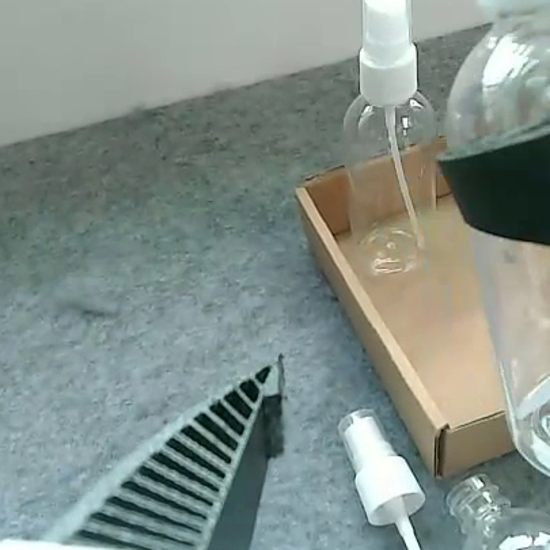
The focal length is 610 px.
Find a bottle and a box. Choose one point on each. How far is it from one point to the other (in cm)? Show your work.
Bottle: at (389, 125), depth ≈ 24.3 cm
Box: at (423, 329), depth ≈ 29.0 cm
Gap across the image ≈ 8.7 cm
Depth gap = 29.0 - 24.3 = 4.7 cm
Distance = sqrt(gap across the image^2 + depth gap^2) = sqrt(8.7^2 + 4.7^2) = 9.9 cm
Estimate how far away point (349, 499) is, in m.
0.244
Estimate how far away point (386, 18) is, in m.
0.213
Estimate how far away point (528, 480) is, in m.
0.239
